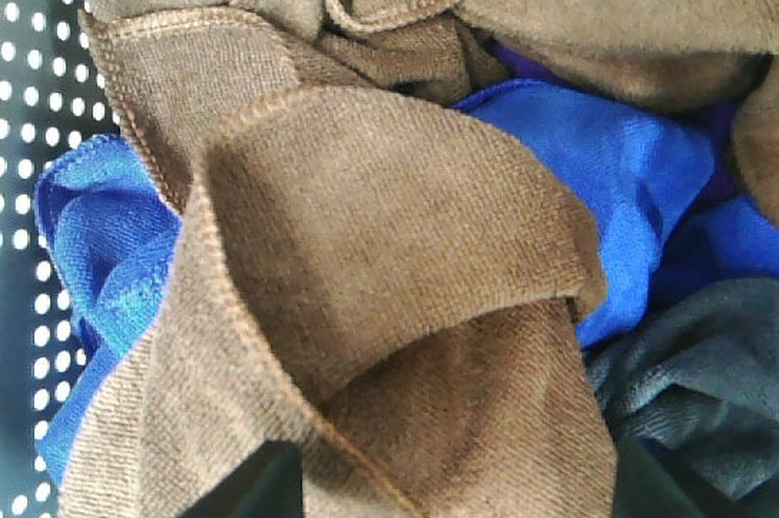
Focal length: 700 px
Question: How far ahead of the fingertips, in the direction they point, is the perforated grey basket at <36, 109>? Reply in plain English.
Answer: Along where the gripper points, the separation between its tips and the perforated grey basket at <36, 109> is 109 mm.

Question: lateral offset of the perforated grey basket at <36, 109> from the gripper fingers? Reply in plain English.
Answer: For the fingers to line up with the perforated grey basket at <36, 109>, the hand should shift 118 mm to the left.

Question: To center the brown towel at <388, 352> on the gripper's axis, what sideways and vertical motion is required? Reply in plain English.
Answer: Depth aside, aligning with the brown towel at <388, 352> needs a move of 13 mm to the left and 13 mm up.

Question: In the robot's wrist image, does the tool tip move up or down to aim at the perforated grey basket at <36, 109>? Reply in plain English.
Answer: Per the wrist feed, pointing the jaws at the perforated grey basket at <36, 109> needs a move up.

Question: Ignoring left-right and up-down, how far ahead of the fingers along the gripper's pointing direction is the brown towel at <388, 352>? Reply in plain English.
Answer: To be level with the brown towel at <388, 352>, the gripper must still advance 29 mm.

